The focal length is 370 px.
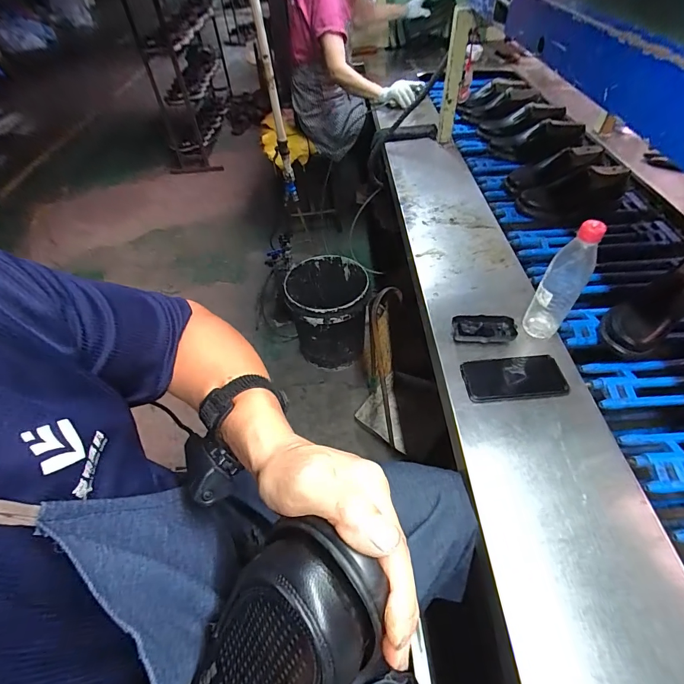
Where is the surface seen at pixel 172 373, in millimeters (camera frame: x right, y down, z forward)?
(-159, 30, 352)

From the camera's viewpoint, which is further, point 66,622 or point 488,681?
point 488,681

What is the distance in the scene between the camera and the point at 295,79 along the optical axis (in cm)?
165.3

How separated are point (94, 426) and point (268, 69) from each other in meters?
1.252

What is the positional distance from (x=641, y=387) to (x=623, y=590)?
0.366m

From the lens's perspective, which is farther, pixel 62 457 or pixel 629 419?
pixel 629 419

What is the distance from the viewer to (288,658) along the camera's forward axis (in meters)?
0.193

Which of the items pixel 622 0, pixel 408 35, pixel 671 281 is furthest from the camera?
pixel 408 35

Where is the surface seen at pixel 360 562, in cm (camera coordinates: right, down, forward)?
(1.0, 11.4, 19.4)

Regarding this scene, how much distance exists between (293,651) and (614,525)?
0.491 m

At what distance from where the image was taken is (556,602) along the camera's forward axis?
44.4 centimetres

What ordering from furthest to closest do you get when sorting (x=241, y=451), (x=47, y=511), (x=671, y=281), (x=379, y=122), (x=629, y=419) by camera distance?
(x=379, y=122)
(x=629, y=419)
(x=671, y=281)
(x=241, y=451)
(x=47, y=511)

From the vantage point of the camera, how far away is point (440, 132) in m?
1.263

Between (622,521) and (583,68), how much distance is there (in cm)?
66.8

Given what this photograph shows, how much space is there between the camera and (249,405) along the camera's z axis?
0.298 meters

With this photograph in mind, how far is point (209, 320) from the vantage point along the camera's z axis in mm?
386

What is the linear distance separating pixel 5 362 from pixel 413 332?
51.82 inches

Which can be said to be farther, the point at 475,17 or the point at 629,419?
the point at 475,17

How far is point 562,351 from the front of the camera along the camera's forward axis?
0.673 metres

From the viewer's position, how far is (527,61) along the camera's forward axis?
6.273 ft

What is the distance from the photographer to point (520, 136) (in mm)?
1237

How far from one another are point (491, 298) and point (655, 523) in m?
0.439

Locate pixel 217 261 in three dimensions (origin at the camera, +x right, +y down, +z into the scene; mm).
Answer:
(-675, -440, 2036)
